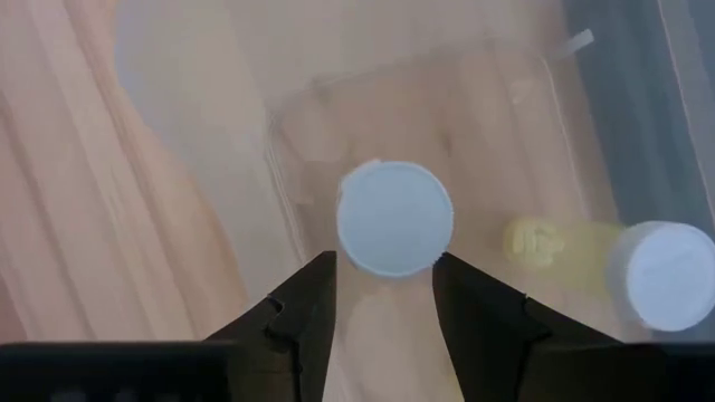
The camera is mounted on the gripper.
What depth does the camera see the white-capped bottle located at (397, 218) at in metres? Leave out the unit. 0.082
What's the distance between the white-capped bottle located at (397, 218) and point (22, 143) in metres? Leave out the unit. 0.153
what depth is point (520, 210) at
Report lengths in metres. Leave out the unit. 0.153
How far away does point (22, 143) sit from the point where this was shot in metres? Leave out the unit. 0.140
How far does point (629, 36) lie from the point of view of this shot in metres? Leave out the unit. 0.152
